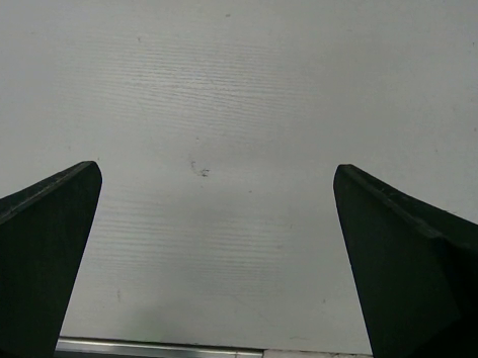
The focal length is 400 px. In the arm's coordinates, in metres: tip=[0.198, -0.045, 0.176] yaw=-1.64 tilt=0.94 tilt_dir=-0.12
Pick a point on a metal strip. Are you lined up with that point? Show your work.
Metal strip: pixel (66, 346)
Where the gripper would land if lowered vertically: (209, 158)
Gap right in the picture ≈ -0.112 m
Gap up in the picture ≈ -0.148 m
Picture right, in the arm's axes = (cos(yaw), sin(yaw)) = (cos(-1.64), sin(-1.64)) = (-0.069, -0.998)
Picture up, in the arm's axes = (-sin(yaw), cos(yaw)) = (0.998, -0.069)
Move = gap right × picture right + gap up × picture up = -0.112 × (-0.069, -0.998) + (-0.148) × (0.998, -0.069) = (-0.140, 0.122) m
Goal = tip + move = (0.198, -0.045) + (-0.140, 0.122) = (0.058, 0.077) m
Distance to move = √((-0.140)² + 0.122²) = 0.186 m
Lined up (within 0.02 m)? 0.186 ≥ 0.02, so no
